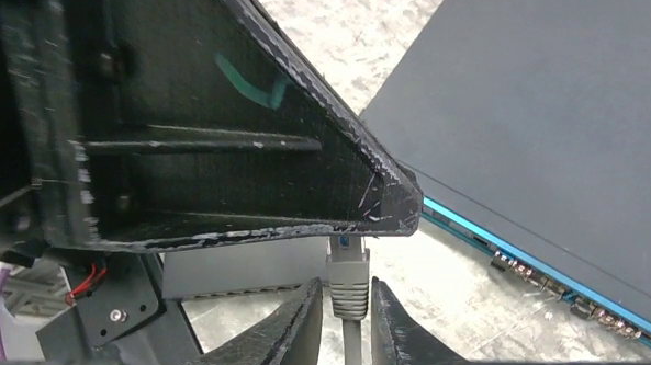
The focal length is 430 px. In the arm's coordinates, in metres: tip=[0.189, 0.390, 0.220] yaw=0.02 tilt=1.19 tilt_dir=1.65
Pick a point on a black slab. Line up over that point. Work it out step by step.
Black slab: pixel (540, 107)
Where the gripper would land: (344, 289)
Offset right in the image: about 0.122 m
Offset up in the image: about 0.172 m
Image right, in the arm's axes = (cos(yaw), sin(yaw)) = (cos(0.02), sin(0.02)) = (1.000, 0.020)
Image up, in the arm's axes = (-sin(yaw), cos(yaw)) = (-0.020, 1.000)
Move = offset right * image right + offset up * image up = 0.122 * (1.000, 0.020) + 0.172 * (-0.020, 1.000) = (0.119, 0.174) m
New position = tip + move = (0.189, 0.390) + (0.119, 0.174) = (0.308, 0.564) m
Length of the move = sqrt(0.119^2 + 0.174^2) = 0.211 m
Lined up before moving (within 0.02 m)? 0.211 >= 0.02, so no
